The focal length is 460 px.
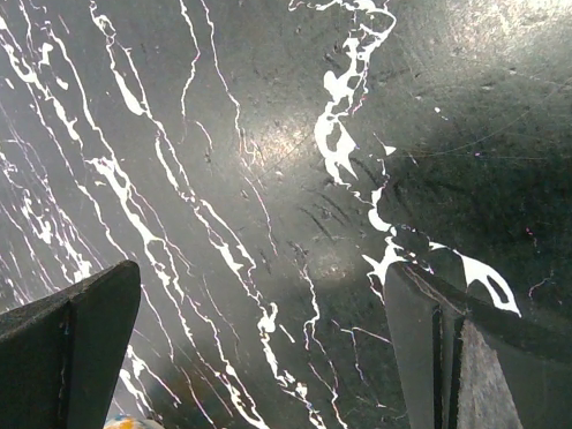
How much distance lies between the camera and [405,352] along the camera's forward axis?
129mm

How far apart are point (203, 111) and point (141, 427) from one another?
0.250m

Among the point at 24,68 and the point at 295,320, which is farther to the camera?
the point at 24,68

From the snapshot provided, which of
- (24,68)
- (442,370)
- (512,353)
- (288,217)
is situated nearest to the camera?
(512,353)

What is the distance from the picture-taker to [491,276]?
0.509 feet

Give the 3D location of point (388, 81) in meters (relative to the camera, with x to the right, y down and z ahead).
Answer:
(0.035, -0.045, 0.154)

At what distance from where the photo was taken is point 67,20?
0.248m

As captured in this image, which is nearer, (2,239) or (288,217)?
(288,217)

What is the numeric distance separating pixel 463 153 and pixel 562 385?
0.100m

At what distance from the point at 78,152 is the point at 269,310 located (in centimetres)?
16.2

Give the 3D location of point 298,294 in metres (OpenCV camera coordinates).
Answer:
(0.006, 0.038, 0.214)

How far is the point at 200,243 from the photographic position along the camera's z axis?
245 mm

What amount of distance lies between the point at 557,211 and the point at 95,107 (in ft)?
0.777

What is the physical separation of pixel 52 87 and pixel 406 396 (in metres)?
0.269

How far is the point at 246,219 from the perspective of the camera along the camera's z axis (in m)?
0.218

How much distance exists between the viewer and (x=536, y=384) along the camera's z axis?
0.065m

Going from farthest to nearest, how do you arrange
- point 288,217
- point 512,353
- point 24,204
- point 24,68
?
point 24,204, point 24,68, point 288,217, point 512,353

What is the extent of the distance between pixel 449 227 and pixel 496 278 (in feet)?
0.076

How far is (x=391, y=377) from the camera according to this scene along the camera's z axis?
0.198 meters

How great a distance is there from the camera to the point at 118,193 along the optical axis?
27.6 centimetres

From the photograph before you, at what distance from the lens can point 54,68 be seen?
27.2cm

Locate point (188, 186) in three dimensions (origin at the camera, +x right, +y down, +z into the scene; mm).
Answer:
(-50, -14, 235)

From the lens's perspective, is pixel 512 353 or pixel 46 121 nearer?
pixel 512 353
